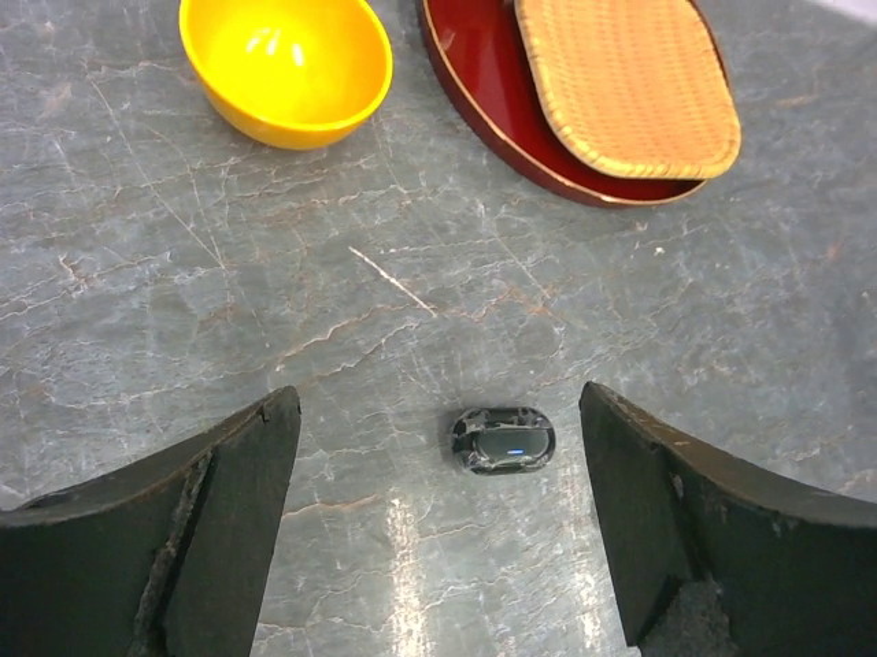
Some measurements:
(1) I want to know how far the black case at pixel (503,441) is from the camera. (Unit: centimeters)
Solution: approx. 31.1 centimeters
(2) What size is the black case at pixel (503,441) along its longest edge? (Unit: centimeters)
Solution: approx. 6.4 centimeters
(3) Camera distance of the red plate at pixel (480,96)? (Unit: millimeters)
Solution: approx. 398 millimeters
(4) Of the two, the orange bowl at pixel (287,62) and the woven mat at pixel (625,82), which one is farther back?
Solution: the woven mat
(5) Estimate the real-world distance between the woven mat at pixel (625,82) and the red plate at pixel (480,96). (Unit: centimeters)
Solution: approx. 14.4 centimeters
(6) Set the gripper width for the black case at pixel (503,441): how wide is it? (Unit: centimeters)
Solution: approx. 3.8 centimeters
